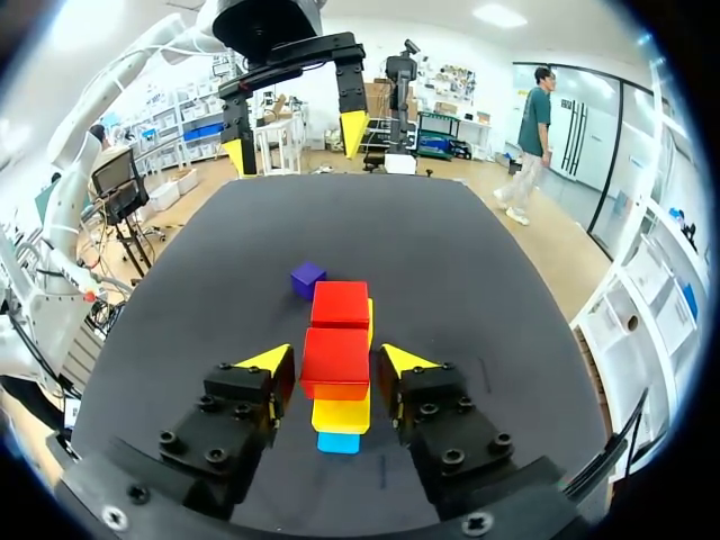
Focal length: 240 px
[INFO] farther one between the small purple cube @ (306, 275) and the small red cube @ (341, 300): small purple cube
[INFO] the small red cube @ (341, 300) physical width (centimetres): 2.9
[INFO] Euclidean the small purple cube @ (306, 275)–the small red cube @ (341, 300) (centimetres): 14.9
